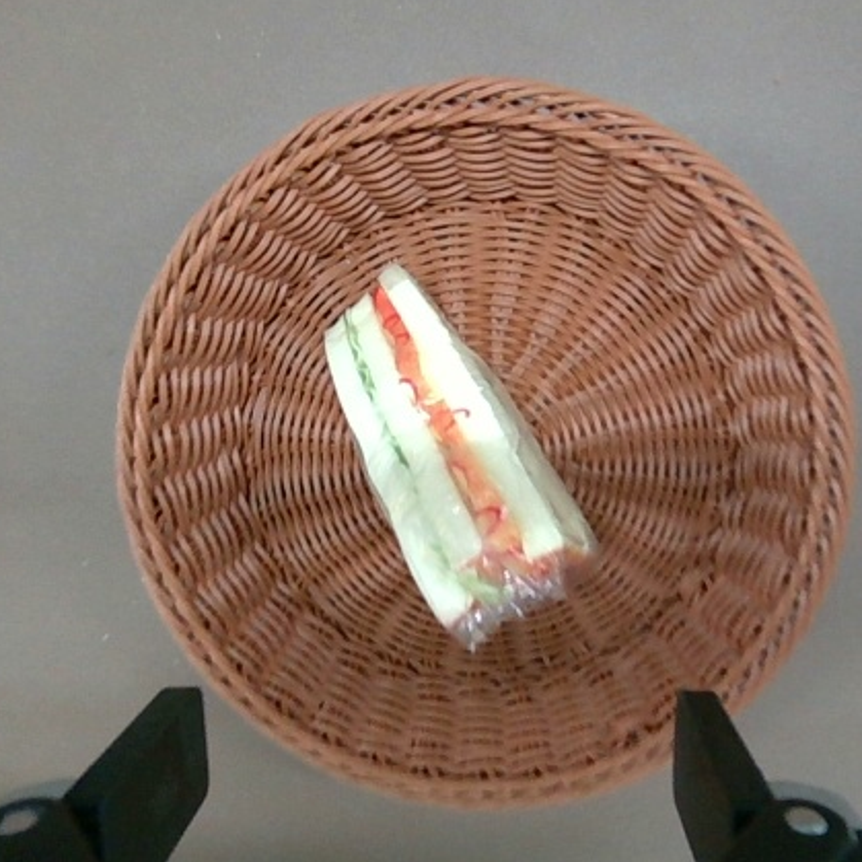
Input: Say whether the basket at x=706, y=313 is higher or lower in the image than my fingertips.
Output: higher
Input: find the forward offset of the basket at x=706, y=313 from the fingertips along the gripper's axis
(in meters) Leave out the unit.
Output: 0.192
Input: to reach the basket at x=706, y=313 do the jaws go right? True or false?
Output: true
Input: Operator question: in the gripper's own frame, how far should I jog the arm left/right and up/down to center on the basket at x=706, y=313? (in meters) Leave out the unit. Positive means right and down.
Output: [0.099, -0.078]
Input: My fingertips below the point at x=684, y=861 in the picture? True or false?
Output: false
